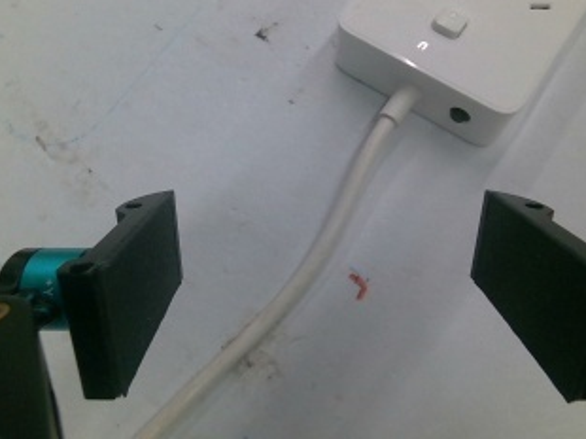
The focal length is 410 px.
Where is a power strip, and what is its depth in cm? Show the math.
Location: (467, 42)
Edge pixels: (339, 65), (552, 65)
Apparent size = 552 - 339 = 213 px
Physical size: about 8.9 cm
Depth = focal length * physical size / apparent size = 410 * 8.9 / 213 = 17.1 cm
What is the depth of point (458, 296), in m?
0.169
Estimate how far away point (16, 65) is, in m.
0.224
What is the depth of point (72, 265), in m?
0.072
